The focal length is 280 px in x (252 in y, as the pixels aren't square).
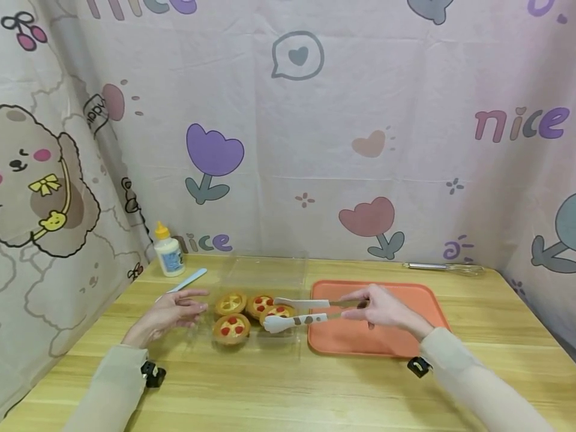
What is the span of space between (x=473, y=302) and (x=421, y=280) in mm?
128

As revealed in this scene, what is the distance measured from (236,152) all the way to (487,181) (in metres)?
0.622

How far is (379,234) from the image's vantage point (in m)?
0.766

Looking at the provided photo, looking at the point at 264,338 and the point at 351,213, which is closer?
the point at 264,338

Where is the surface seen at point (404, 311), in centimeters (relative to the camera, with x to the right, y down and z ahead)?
(19.1, 17.5, 44.3)

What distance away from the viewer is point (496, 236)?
2.347 feet

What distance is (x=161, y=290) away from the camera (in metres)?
0.736

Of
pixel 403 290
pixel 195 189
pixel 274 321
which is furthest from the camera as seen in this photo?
pixel 195 189

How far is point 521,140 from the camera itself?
0.582 m

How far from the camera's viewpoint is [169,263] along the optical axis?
2.464ft

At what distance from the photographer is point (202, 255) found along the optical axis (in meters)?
0.856

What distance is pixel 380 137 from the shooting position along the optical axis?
24.37 inches

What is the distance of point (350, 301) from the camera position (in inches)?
21.28

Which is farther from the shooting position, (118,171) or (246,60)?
(118,171)

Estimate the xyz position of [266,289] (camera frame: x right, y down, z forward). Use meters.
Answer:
(-0.051, 0.200, 0.686)

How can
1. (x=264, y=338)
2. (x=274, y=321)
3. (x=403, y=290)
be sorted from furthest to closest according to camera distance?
(x=403, y=290) > (x=264, y=338) > (x=274, y=321)

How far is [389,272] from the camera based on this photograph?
75.5cm

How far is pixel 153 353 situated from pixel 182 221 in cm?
37.3

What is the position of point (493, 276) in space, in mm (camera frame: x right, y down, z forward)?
(564, 183, 719)

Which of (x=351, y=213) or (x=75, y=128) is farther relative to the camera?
(x=351, y=213)

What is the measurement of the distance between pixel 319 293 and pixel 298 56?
57.6 centimetres

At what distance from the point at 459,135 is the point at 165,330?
30.54 inches

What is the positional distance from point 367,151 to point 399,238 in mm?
301
